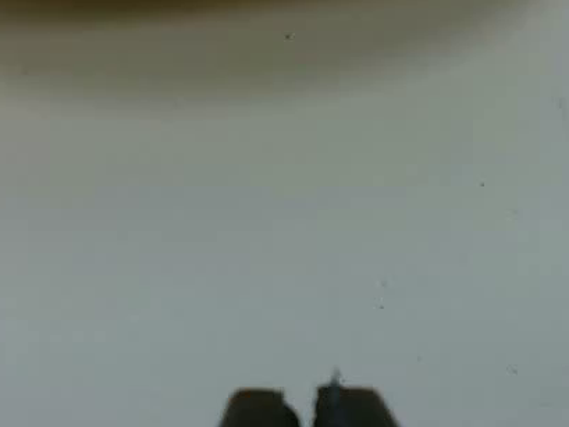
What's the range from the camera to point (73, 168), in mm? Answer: 354 mm or so.
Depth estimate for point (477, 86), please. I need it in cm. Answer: Point (477, 86) sits about 37.3 cm away.
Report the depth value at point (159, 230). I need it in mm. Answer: 334 mm or so.
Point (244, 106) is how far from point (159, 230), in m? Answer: Straight line: 0.057 m.
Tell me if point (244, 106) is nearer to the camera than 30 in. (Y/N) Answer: Y.
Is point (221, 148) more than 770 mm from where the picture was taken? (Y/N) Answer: N.
